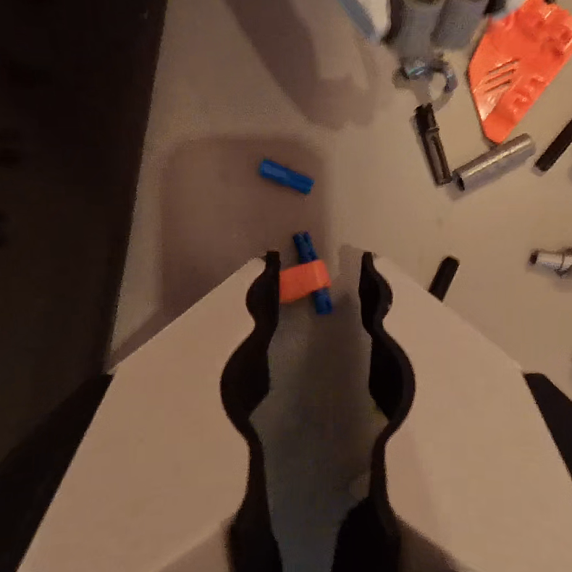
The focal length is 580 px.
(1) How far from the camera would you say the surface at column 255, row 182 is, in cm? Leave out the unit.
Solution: 17.3
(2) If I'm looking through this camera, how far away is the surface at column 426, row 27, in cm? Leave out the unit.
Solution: 8.5
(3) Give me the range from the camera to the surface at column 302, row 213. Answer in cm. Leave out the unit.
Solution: 17.1
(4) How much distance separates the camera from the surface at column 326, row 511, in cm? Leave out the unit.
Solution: 15.7
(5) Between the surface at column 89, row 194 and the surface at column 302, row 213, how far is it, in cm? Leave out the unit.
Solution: 5.8
